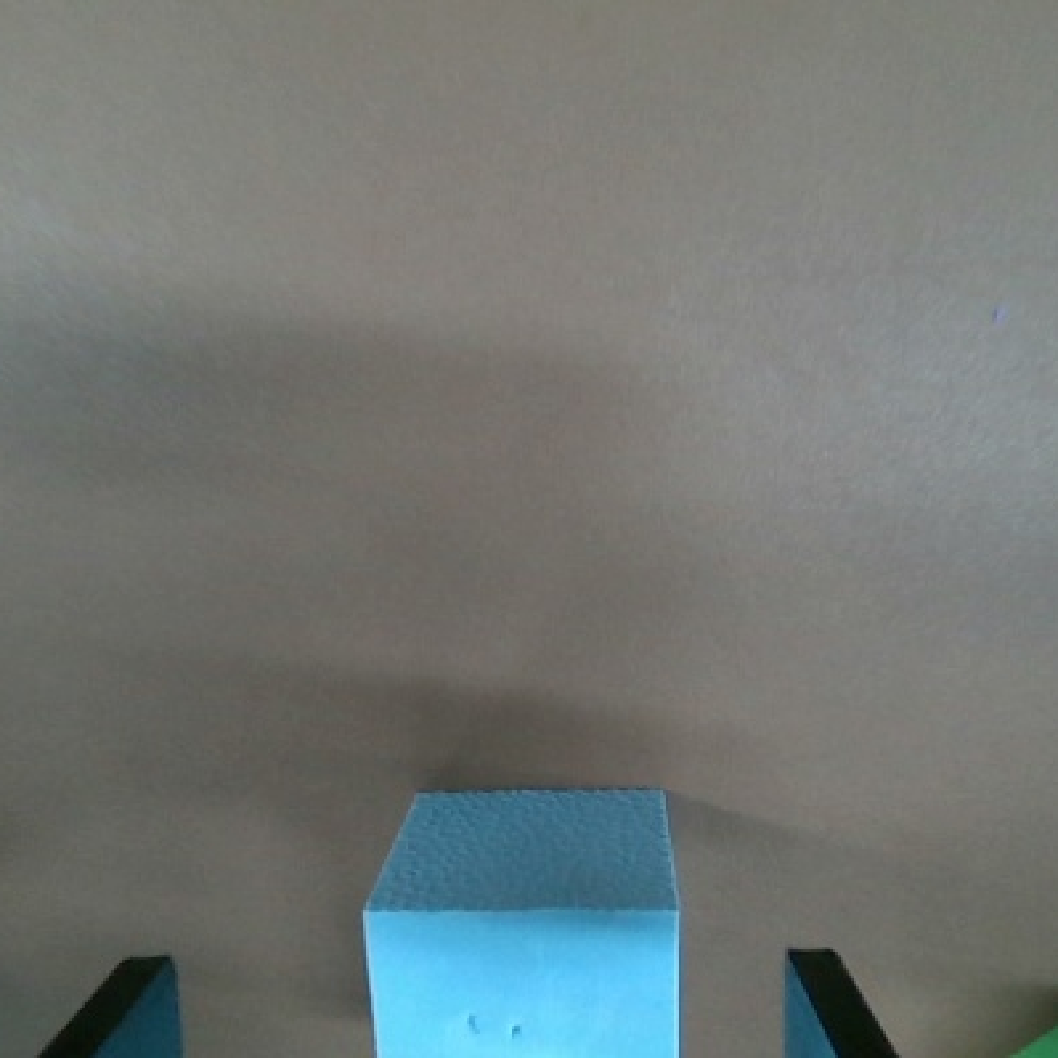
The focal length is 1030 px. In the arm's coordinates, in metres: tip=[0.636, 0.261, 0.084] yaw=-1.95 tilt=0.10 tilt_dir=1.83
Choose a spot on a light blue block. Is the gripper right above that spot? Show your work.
Light blue block: at (523, 910)
Where the gripper would land: (515, 841)
Error right in the image: about 0.004 m
Error up in the image: about -0.005 m
Image right, in the arm's axes = (cos(yaw), sin(yaw)) = (cos(-1.95), sin(-1.95)) = (-0.370, -0.929)
Image up, in the arm's axes = (-sin(yaw), cos(yaw)) = (0.929, -0.370)
Move = error right * image right + error up * image up = 0.004 * (-0.370, -0.929) + (-0.005) * (0.929, -0.370) = (-0.006, -0.002) m
Goal = tip + move = (0.636, 0.261) + (-0.006, -0.002) = (0.630, 0.259) m
Length of the move = sqrt((-0.006)^2 + (-0.002)^2) = 0.006 m
Lined up (within 0.02 m)? 0.006 < 0.02, so yes
